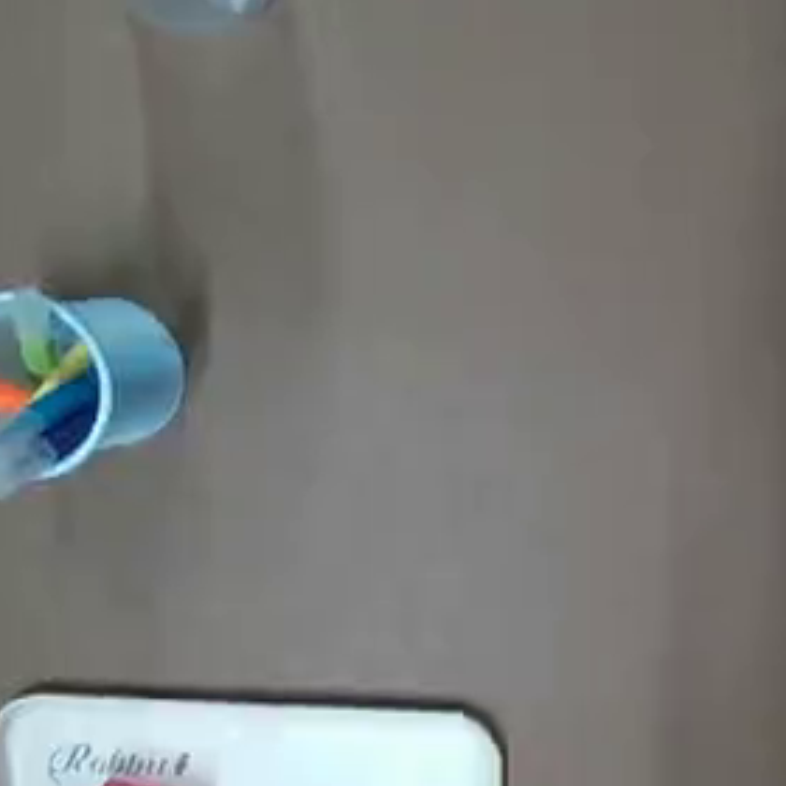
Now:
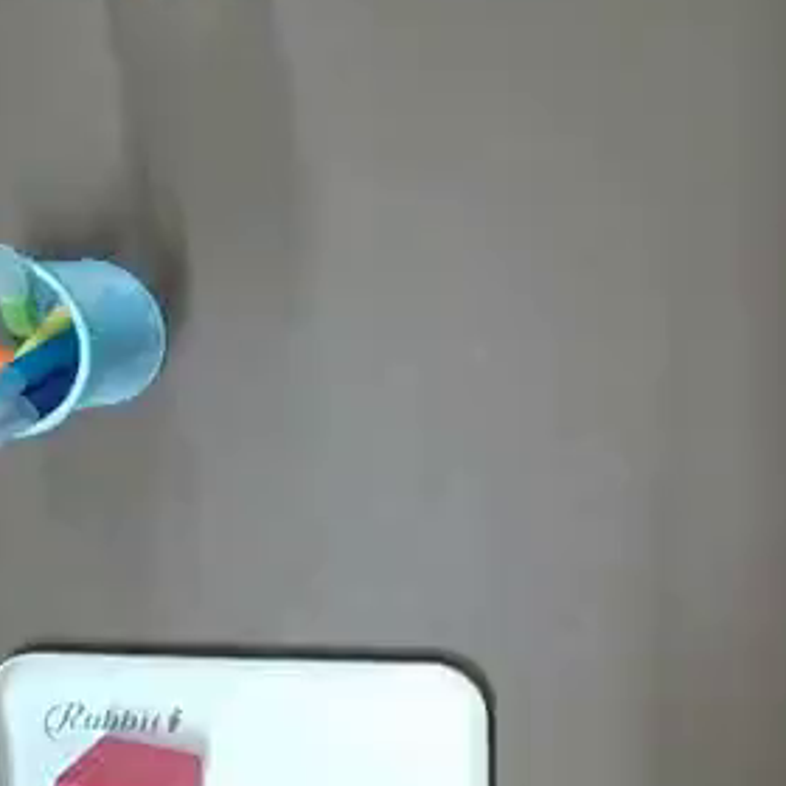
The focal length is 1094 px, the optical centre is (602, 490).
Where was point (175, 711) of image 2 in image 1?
[182, 756]
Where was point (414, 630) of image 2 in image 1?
[428, 675]
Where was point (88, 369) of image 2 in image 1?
[109, 409]
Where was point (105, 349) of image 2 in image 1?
[125, 389]
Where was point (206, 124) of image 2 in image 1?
[229, 165]
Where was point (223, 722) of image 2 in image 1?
[231, 768]
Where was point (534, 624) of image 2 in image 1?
[550, 672]
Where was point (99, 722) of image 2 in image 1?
[105, 766]
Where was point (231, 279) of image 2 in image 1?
[251, 320]
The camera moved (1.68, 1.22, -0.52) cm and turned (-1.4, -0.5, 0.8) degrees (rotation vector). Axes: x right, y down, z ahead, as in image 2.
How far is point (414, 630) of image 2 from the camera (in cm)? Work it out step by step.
Same point in image 1: (428, 675)
Lens distortion: small
Corrected for the turn = (428, 675) rotated by (1.4, 0.5, -0.8) degrees = (441, 650)
Disparity in x = 441 − 414 = 27 px
Pixels from centre = 441 − 602 = -161 px
Depth = (focal length × move right − pixels from centre × move ahead) / disparity = (1094 × 1.68 − (-161) × (-0.52)) / 27 = (1837.92 − 83.72) / 27 = 1754.2 / 27 = 65.0 cm
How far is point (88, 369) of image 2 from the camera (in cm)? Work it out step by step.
Same point in image 1: (109, 409)
Lens distortion: small
Corrected for the turn = (109, 409) rotated by (1.4, 0.5, -0.8) degrees = (118, 389)
Disparity in x = 118 − 88 = 30 px
Pixels from centre = 118 − 602 = -484 px
Depth = (focal length × move right − pixels from centre × move ahead) / disparity = (1094 × 1.68 − (-484) × (-0.52)) / 30 = (1837.92 − 251.68) / 30 = 1586.24 / 30 = 52.9 cm
